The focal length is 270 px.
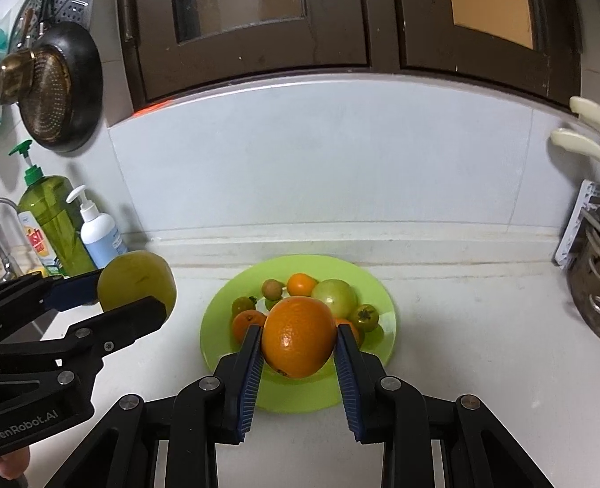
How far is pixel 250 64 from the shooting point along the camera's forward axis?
1.011 ft

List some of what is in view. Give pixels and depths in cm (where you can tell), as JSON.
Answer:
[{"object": "dark pan", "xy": [59, 86]}, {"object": "green tomato", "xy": [335, 297], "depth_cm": 27.5}, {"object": "apple", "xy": [137, 281], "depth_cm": 12.5}]

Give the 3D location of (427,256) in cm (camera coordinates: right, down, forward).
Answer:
(18.1, 1.6, 35.9)

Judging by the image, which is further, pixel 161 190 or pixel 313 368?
pixel 161 190

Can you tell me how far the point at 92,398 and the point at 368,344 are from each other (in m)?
0.336

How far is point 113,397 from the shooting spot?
0.744 feet

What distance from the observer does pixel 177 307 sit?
1.129ft

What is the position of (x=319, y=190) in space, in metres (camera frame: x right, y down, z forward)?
(0.024, -0.067, 0.340)

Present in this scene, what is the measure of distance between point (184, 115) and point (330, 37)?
0.211 meters

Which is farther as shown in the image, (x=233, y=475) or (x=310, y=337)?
(x=233, y=475)

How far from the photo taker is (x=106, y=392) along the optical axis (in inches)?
9.12

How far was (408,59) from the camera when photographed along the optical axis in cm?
27.8

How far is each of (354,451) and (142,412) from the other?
0.200m

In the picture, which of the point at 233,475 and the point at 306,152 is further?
the point at 306,152

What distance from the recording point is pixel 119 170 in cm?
34.2

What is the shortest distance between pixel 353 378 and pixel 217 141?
313mm

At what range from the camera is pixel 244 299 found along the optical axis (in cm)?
30.6

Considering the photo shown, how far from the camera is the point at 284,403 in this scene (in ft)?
0.698
